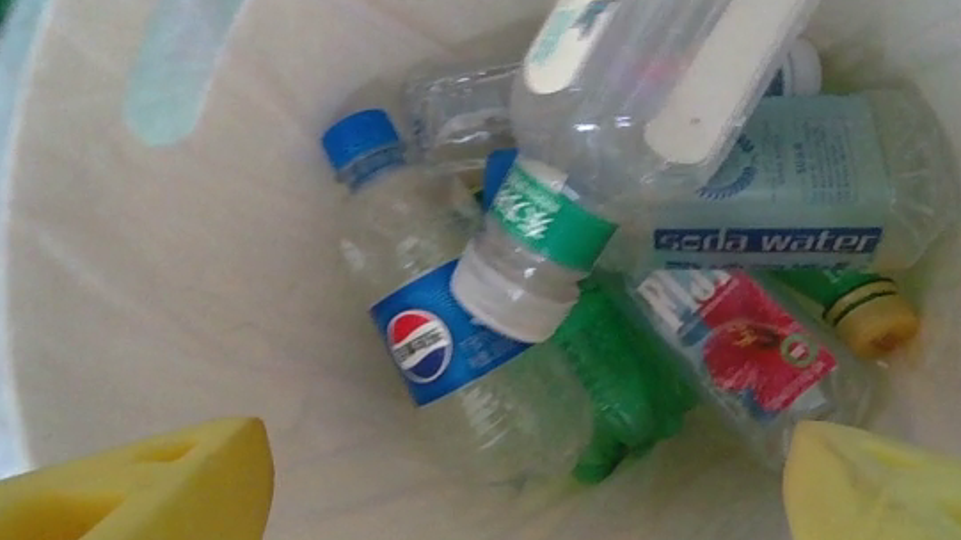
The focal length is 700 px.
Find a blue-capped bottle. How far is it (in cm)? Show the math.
Location: (505, 404)
Endpoints: (336, 125), (541, 474)
Size in the image = √((541 − 336)² + (474 − 125)²) = 405 px
Real size ≈ 15.6 cm
Distance from the camera = focal length × real size / size in the image = 700 × 15.6 / 405 = 27.0 cm
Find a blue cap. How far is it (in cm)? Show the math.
Location: (366, 132)
Endpoints: (325, 151), (391, 121)
Size in the image = √((391 − 325)² + (151 − 121)²) = 72 px
Real size ≈ 2.9 cm
Distance from the camera = focal length × real size / size in the image = 700 × 2.9 / 72 = 28.2 cm
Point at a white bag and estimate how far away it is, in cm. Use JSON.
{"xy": [153, 288], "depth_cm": 21.8}
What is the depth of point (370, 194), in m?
0.274
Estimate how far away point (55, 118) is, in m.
0.196
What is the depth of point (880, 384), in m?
0.273
